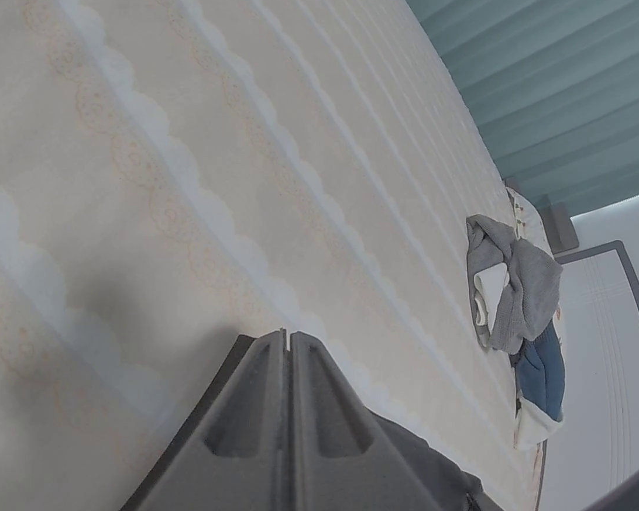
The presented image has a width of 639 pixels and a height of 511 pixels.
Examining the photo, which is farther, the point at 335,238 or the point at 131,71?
the point at 335,238

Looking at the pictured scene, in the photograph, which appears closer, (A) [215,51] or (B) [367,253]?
(A) [215,51]

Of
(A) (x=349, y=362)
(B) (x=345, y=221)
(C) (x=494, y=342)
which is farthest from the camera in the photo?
(C) (x=494, y=342)

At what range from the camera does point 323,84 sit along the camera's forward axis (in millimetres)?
236

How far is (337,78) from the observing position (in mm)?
257

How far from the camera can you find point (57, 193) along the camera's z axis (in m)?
0.086

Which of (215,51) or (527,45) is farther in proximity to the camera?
(527,45)

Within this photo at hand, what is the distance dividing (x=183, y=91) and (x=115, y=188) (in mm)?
66

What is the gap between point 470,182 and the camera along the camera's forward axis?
0.609m

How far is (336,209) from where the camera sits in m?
0.215

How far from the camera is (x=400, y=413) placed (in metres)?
0.235

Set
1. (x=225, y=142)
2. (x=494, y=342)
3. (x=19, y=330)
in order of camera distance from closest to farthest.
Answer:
1. (x=19, y=330)
2. (x=225, y=142)
3. (x=494, y=342)

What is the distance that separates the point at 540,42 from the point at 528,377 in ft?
4.261

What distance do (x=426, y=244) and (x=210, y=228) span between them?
0.256m

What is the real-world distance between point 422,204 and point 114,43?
0.334 metres

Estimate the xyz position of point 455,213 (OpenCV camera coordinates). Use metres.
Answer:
(0.212, -0.059, 0.454)

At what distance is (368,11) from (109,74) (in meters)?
0.489

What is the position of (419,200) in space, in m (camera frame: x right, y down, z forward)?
(0.115, -0.059, 0.341)

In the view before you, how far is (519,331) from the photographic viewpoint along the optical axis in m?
0.392

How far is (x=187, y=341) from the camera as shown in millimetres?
121

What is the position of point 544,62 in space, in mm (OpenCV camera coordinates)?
(1028, -775, 996)

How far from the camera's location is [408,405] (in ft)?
0.802

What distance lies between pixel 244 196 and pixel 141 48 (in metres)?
0.097
